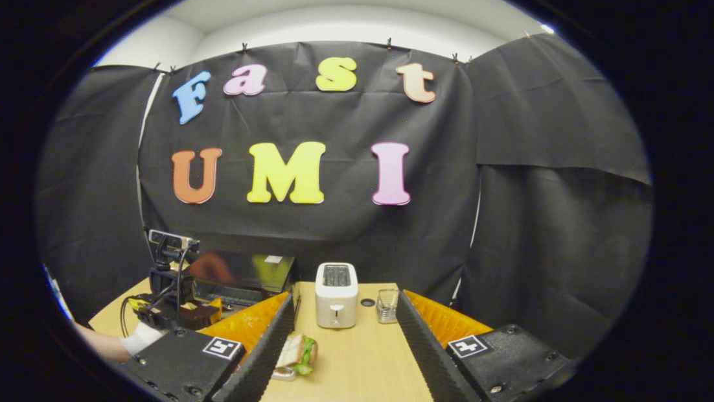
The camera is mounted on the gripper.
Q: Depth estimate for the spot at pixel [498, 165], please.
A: Roughly 0.755 m from the viewpoint.
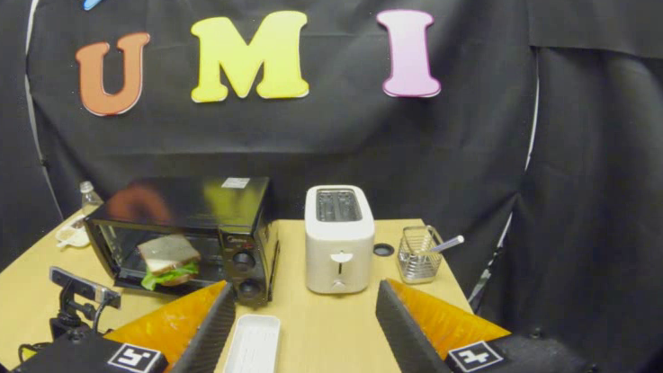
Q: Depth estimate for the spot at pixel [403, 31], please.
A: Roughly 0.691 m from the viewpoint.
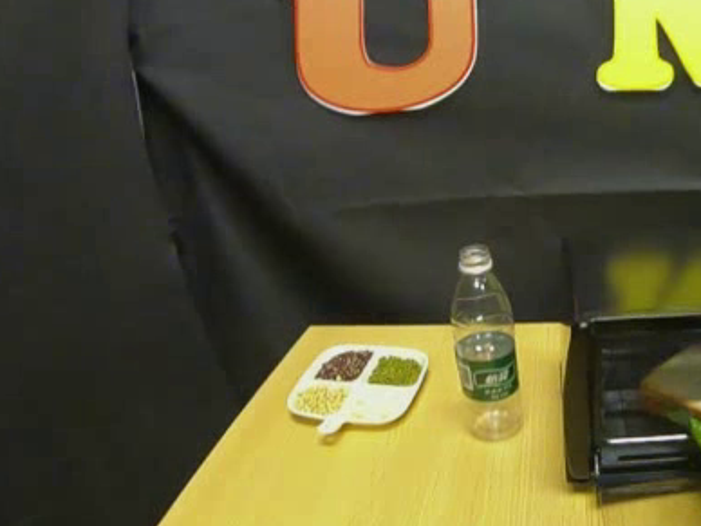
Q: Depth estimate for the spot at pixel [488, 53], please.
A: Roughly 0.735 m from the viewpoint.
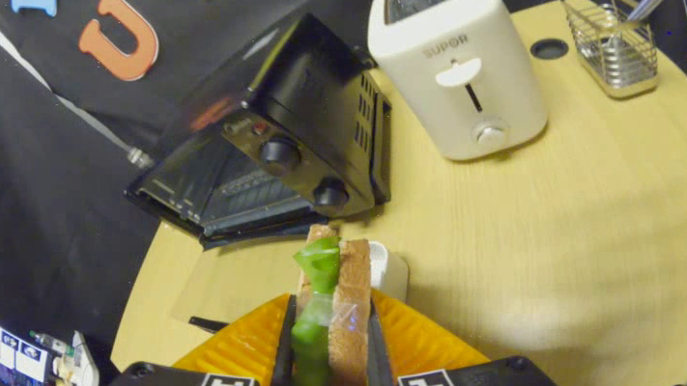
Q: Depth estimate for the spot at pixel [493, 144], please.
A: Roughly 0.263 m from the viewpoint.
